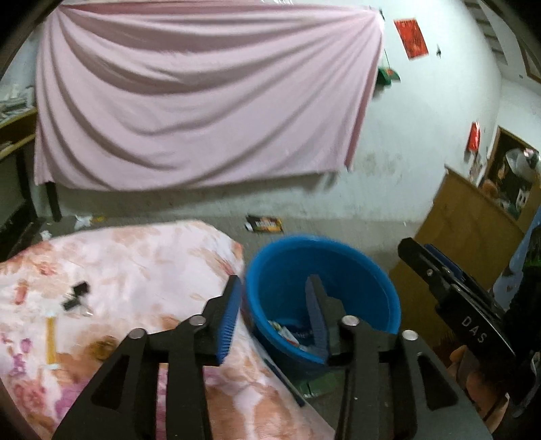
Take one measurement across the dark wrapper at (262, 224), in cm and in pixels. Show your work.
Real span ≈ 22.0 cm
Opposite edges: (245, 223), (282, 226)
Span in the image = √((282 − 245)² + (226 − 223)²) = 37 px
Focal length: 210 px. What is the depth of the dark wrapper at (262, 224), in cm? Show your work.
Depth = focal length × real span / span in the image = 210 × 22.0 / 37 = 124.9 cm
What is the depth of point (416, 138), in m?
1.242
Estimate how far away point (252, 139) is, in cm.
89.3
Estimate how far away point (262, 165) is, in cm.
98.9
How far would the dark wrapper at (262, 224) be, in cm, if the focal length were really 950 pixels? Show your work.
Depth = focal length × real span / span in the image = 950 × 22.0 / 37 = 564.9 cm
